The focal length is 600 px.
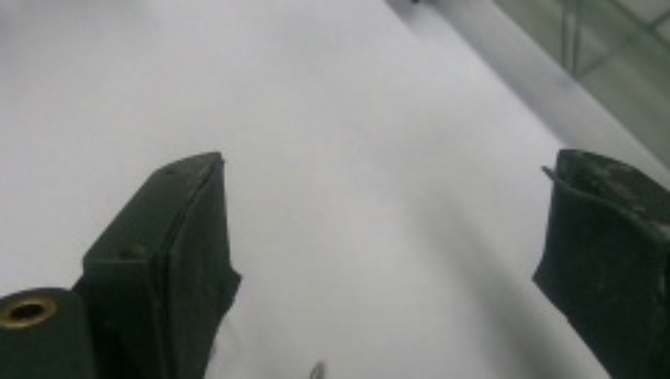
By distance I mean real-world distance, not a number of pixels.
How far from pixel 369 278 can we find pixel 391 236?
0.040 feet

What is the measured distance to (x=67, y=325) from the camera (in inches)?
2.70

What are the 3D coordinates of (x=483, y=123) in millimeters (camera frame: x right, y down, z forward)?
(40, -18, 162)

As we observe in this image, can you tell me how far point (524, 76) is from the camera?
0.164 meters

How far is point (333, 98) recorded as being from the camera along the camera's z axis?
18.0 cm

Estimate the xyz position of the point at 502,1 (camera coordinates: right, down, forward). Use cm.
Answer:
(4.7, -5.2, 16.8)

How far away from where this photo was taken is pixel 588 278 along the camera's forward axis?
0.090m

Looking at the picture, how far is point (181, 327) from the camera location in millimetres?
77

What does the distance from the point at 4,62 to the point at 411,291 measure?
0.616 feet

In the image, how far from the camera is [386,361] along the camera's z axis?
0.471 feet

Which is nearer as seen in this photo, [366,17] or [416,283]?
[416,283]

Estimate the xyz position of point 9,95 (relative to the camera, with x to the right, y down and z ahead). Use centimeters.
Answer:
(-12.2, -3.5, 22.8)

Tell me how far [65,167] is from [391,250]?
118mm

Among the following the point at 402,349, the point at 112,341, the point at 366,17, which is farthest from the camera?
the point at 366,17

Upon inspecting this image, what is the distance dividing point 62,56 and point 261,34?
82mm

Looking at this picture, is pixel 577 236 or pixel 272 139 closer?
pixel 577 236

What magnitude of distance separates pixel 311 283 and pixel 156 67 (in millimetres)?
100

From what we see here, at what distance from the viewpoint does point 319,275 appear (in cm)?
15.8

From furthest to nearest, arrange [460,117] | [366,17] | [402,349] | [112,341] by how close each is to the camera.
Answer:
[366,17] > [460,117] > [402,349] > [112,341]

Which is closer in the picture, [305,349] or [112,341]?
[112,341]

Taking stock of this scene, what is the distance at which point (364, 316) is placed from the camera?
15.0 cm

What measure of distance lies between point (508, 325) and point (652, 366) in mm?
63

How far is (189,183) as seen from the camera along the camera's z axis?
0.294 ft
